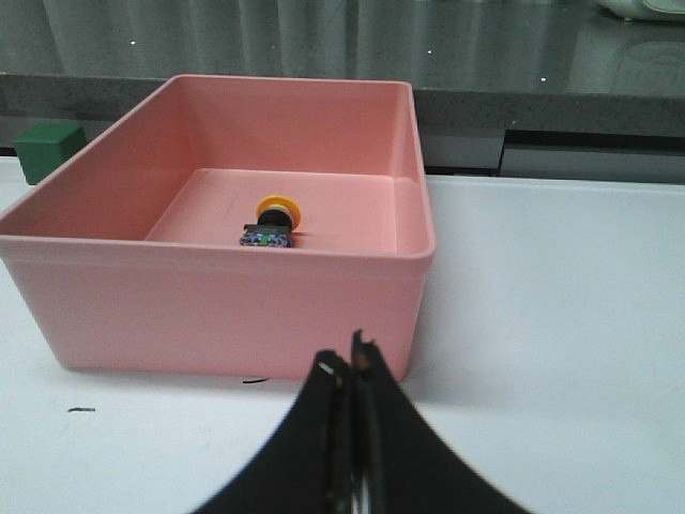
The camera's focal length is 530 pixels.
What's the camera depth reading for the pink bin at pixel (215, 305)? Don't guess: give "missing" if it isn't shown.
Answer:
291 millimeters, roughly.
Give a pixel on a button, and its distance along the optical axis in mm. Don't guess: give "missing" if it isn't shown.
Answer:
(273, 222), 430 millimeters
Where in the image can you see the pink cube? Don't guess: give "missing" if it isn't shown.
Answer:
missing
